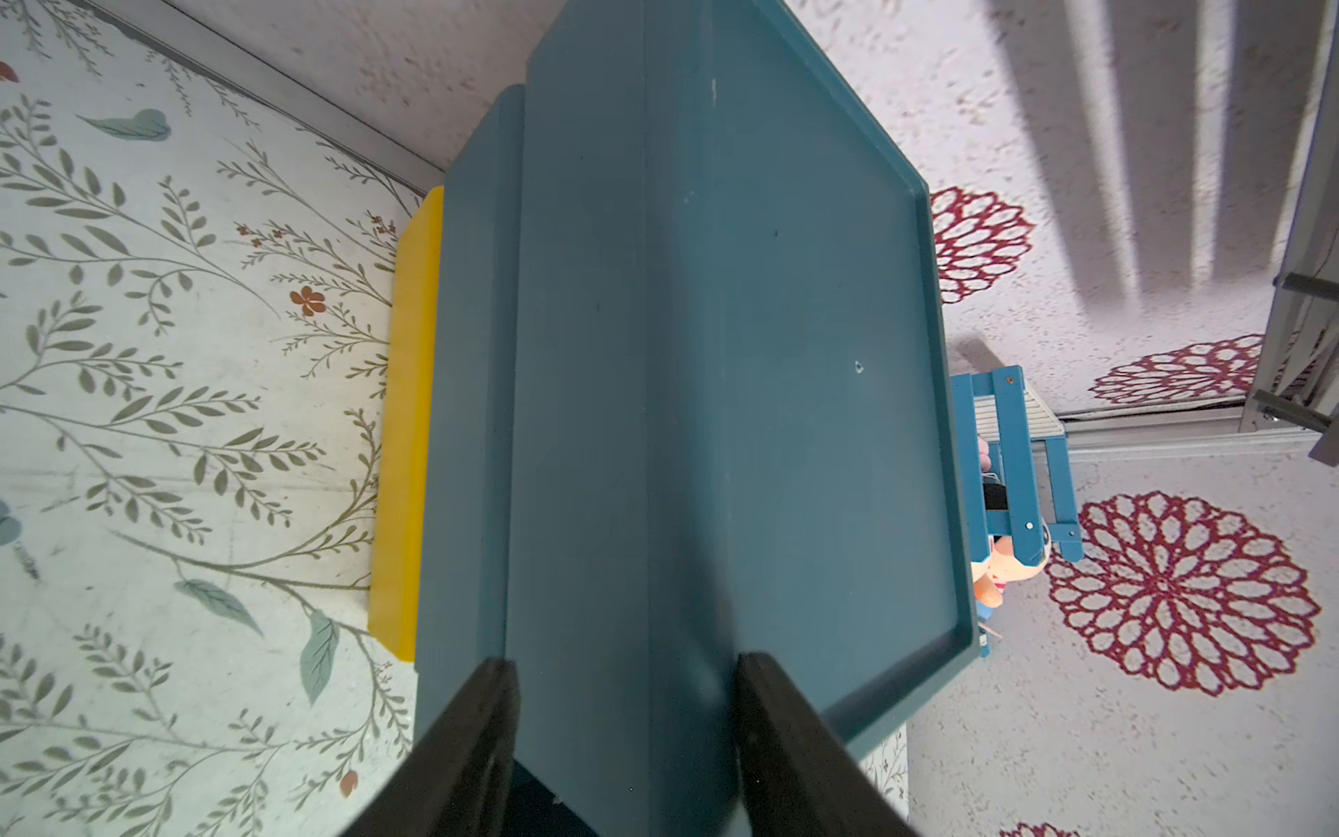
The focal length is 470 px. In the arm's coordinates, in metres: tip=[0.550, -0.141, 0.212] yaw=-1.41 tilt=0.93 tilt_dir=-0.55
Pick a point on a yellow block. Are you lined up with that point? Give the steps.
Yellow block: at (402, 617)
Spot straight below the gripper: (636, 678)
Gap right in the image ≈ -0.008 m
Gap up in the image ≈ -0.009 m, ignoring height (the point only appears above the landing spot because of the viewpoint)
Image right, in the arm's axes = (cos(yaw), sin(yaw)) = (cos(-1.41), sin(-1.41)) = (0.160, -0.987)
Image up, in the arm's axes = (-sin(yaw), cos(yaw)) = (0.987, 0.160)
Move = gap right × image right + gap up × image up = -0.008 × (0.160, -0.987) + (-0.009) × (0.987, 0.160) = (-0.010, 0.006) m
New position = tip + move = (0.550, -0.141) + (-0.010, 0.006) = (0.540, -0.135) m
Length of the move = √((-0.010)² + 0.006²) = 0.012 m
Lined up (within 0.02 m)? 0.012 < 0.02, so yes
